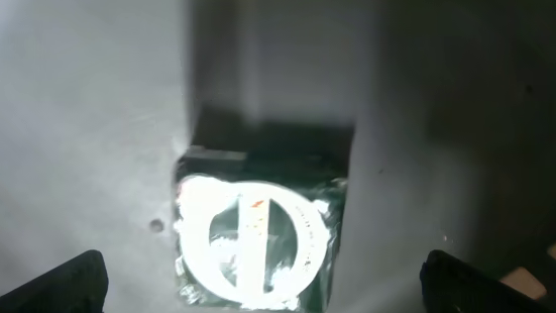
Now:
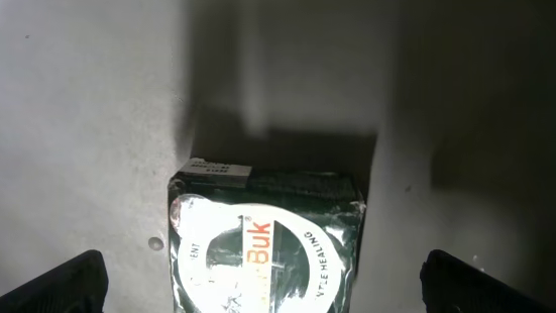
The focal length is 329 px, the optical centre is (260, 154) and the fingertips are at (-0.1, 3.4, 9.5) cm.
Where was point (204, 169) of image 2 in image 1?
[205, 154]
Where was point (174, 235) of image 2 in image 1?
[177, 215]
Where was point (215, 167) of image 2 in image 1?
[214, 153]
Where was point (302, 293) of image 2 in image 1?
[292, 262]
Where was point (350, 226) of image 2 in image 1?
[334, 199]
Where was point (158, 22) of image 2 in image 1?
[164, 22]
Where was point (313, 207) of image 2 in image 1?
[303, 183]
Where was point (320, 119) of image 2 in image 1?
[307, 111]
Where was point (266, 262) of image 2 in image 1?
[261, 235]
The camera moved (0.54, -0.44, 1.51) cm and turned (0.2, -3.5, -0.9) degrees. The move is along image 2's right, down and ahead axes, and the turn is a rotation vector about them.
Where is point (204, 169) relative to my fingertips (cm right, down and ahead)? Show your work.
In image 1: (205, 154)
Lens distortion: small
Without the rotation = (205, 154) rotated by (-0.2, 3.5, 0.9) degrees = (225, 154)
Shift in x = 225 - 204 = 21 px
Pixels from centre = 225 - 260 = -35 px
Depth = (focal length * move right - pixels from centre * move ahead) / shift = (329 * 0.54 - (-35) * 1.51) / 21 = (177.66 - (-52.85)) / 21 = 230.51 / 21 = 11.0 cm
Right of the camera = (x - centre x) * depth / focal length = (204 - 260) * 11.0 / 329 = -1.9 cm
Down from the camera = (y - centre y) * depth / focal length = (169 - 154) * 11.0 / 329 = 0.5 cm
Offset = (right, down, depth) - fingertips = (-1.9, 0.5, 11.0) - (-0.1, 3.4, 9.5) = (-1.8, -2.9, 1.5) cm
If I closed now, would that point be between the fingertips? no
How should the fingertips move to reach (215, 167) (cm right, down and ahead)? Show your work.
In image 1: (214, 153)
Lens distortion: small
Without the rotation = (214, 153) rotated by (-0.2, 3.5, 0.9) degrees = (234, 154)
Shift in x = 234 - 215 = 19 px
Pixels from centre = 234 - 260 = -26 px
Depth = (focal length * move right - pixels from centre * move ahead) / shift = (329 * 0.54 - (-26) * 1.51) / 19 = (177.66 - (-39.26)) / 19 = 216.92 / 19 = 11.4 cm
Right of the camera = (x - centre x) * depth / focal length = (215 - 260) * 11.4 / 329 = -1.6 cm
Down from the camera = (y - centre y) * depth / focal length = (167 - 154) * 11.4 / 329 = 0.5 cm
Offset = (right, down, depth) - fingertips = (-1.6, 0.5, 11.4) - (-0.1, 3.4, 9.5) = (-1.5, -2.9, 1.9) cm
If I closed now, would that point be between the fingertips? no
